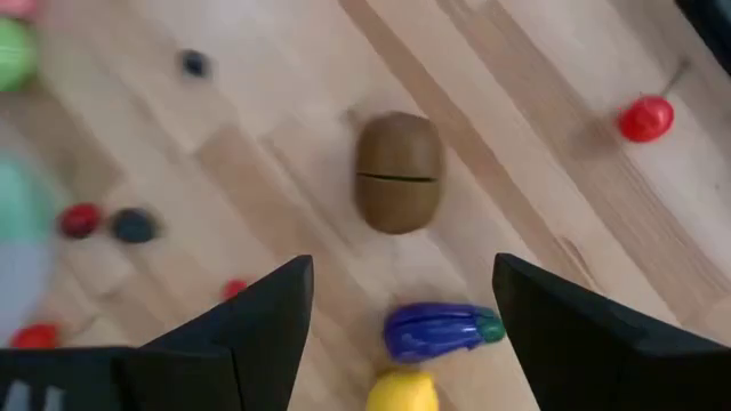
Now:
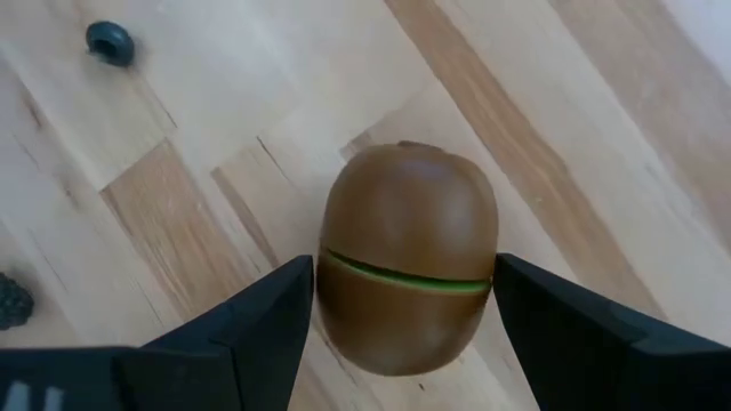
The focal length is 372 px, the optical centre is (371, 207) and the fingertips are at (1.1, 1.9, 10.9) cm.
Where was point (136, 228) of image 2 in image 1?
[217, 177]
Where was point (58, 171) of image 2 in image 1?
[164, 148]
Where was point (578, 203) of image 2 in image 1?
[475, 139]
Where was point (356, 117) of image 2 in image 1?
[344, 99]
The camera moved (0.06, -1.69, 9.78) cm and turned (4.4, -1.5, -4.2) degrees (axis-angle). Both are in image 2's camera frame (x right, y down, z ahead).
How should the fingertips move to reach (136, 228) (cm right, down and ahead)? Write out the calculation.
Match in image 1: (217, 177)
Lens distortion: small
Corrected for the turn = (217, 177) rotated by (-4.4, 1.5, 4.2) degrees = (230, 195)
Parallax in x = 230 - 136 = 94 px
Pixels from centre = 230 - 371 = -141 px
Depth = (focal length · move right - pixels from centre · move ahead) / parallax = (372 · 0.06 - (-141) · 9.78) / 94 = (22.32 - (-1378.98)) / 94 = 1401.3 / 94 = 14.9 cm
Right of the camera = (x - centre x) · depth / focal length = (136 - 371) · 14.9 / 372 = -9.4 cm
Down from the camera = (y - centre y) · depth / focal length = (228 - 207) · 14.9 / 372 = 0.8 cm
From the fingertips = (right, down, depth) - fingertips = (-9.4, 0.8, 14.9) - (1.1, 1.9, 10.9) = (-10.5, -1.1, 4.0) cm
Between the fingers? no
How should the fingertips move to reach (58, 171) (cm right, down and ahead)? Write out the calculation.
Match in image 1: (164, 148)
Lens distortion: small
Corrected for the turn = (164, 148) rotated by (-4.4, 1.5, 4.2) degrees = (182, 163)
Parallax in x = 182 - 58 = 124 px
Pixels from centre = 182 - 371 = -189 px
Depth = (focal length · move right - pixels from centre · move ahead) / parallax = (372 · 0.06 - (-189) · 9.78) / 124 = (22.32 - (-1848.42)) / 124 = 1870.74 / 124 = 15.1 cm
Right of the camera ≈ -12.9 cm
Down from the camera ≈ -1.5 cm
From the fingertips = (right, down, depth) - fingertips = (-12.9, -1.5, 15.1) - (1.1, 1.9, 10.9) = (-14.0, -3.4, 4.2) cm
Between the fingers? no
